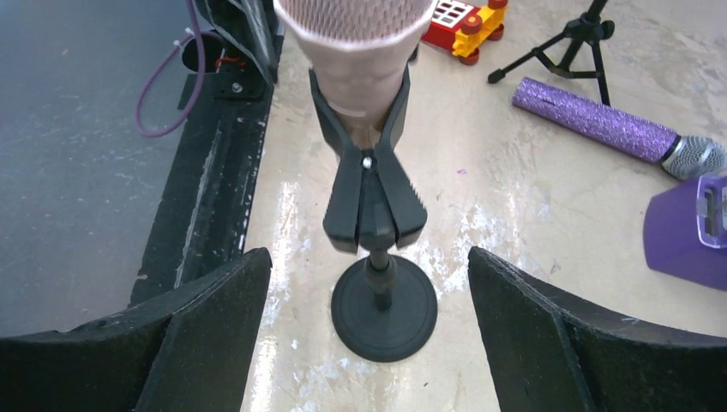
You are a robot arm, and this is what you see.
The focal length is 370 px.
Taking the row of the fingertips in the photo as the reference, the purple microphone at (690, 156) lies above it.
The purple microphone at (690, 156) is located 44.4 centimetres from the end effector's fingertips.
